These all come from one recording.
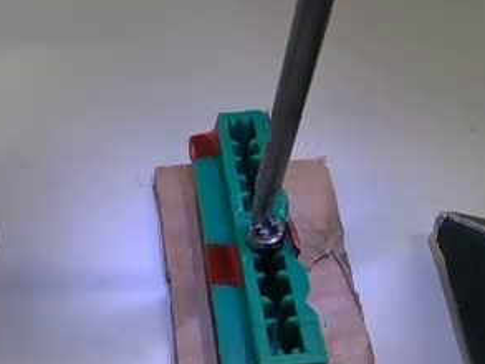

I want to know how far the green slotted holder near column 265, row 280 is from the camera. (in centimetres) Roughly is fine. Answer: 9 centimeters
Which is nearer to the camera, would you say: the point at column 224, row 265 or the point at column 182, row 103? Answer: the point at column 224, row 265
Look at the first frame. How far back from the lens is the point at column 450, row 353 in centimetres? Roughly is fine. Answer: 10 centimeters
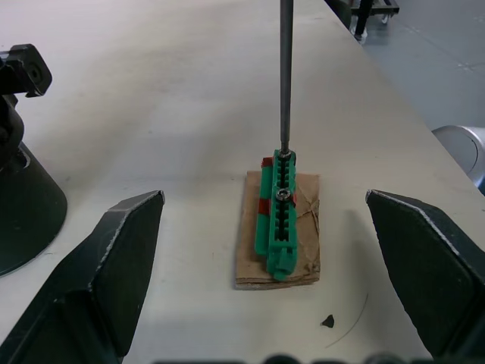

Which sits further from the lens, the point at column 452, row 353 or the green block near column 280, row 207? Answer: the green block near column 280, row 207
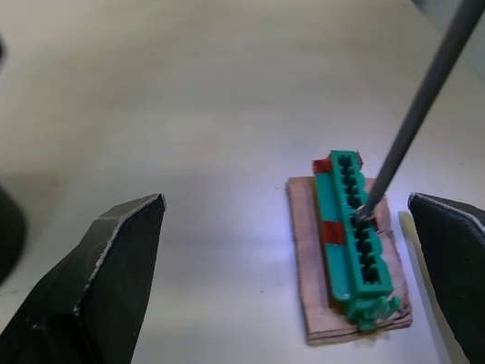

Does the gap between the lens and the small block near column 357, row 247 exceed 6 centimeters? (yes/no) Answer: yes
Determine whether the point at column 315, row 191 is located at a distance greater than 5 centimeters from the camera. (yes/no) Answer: yes
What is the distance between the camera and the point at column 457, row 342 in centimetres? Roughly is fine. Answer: 8 centimeters
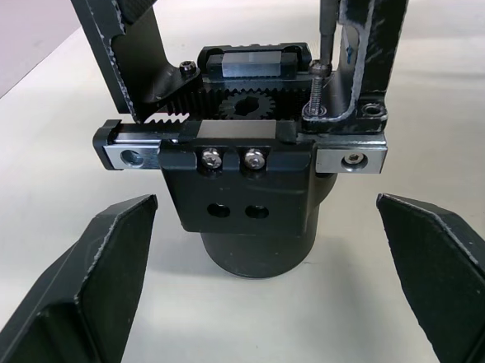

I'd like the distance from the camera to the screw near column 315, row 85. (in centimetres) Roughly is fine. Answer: 8 centimeters
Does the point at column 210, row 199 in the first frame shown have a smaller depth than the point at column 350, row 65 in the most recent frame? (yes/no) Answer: no
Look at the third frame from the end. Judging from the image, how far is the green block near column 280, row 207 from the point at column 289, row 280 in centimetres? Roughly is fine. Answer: 2 centimeters
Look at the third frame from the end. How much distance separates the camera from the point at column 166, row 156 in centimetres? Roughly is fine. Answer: 14 centimeters
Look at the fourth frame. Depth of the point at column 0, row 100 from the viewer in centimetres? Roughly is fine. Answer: 23 centimeters
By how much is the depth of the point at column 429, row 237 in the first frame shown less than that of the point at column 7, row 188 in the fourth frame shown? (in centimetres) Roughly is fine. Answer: 5 centimeters
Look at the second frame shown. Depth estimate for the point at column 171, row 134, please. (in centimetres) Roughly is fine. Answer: 15 centimeters
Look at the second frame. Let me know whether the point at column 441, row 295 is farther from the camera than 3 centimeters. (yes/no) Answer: yes
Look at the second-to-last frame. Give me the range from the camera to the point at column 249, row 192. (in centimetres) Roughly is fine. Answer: 11 centimeters
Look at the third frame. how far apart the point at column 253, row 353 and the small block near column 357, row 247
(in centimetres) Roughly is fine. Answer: 3 centimeters
